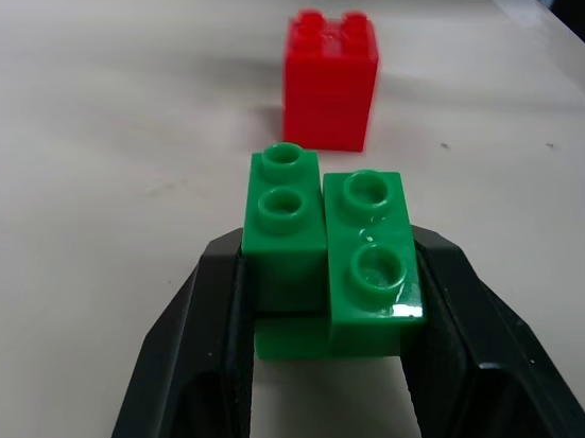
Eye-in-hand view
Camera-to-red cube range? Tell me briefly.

Approximately 145 mm.

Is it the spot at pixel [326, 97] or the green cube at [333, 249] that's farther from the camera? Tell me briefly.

The spot at pixel [326, 97] is deeper.

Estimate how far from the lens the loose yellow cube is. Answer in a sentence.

I can't answer that: there isn't a loose yellow cube in the photo.

